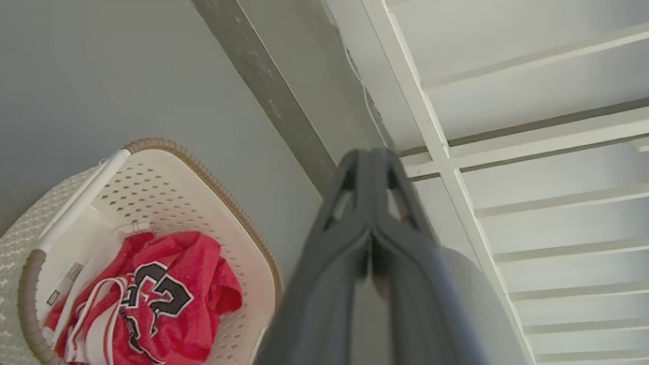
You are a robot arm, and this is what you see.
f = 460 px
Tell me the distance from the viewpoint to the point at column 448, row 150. 104.3cm
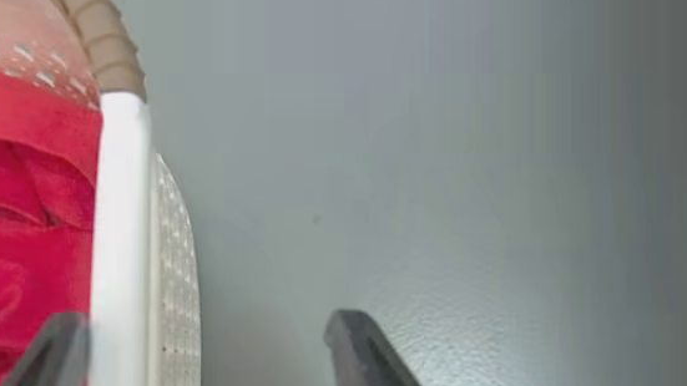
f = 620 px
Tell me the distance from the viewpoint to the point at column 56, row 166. 17.9cm
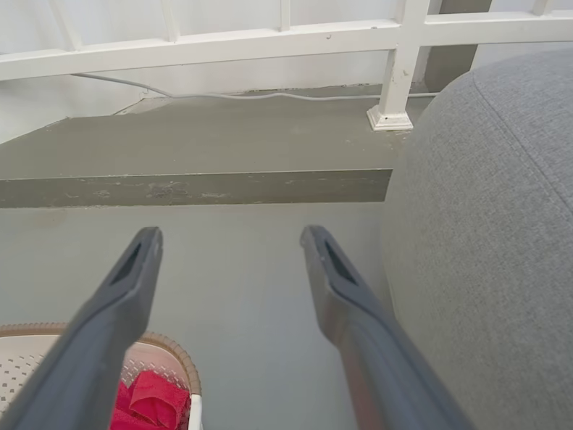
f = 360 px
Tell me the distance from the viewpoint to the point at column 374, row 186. 65.5cm
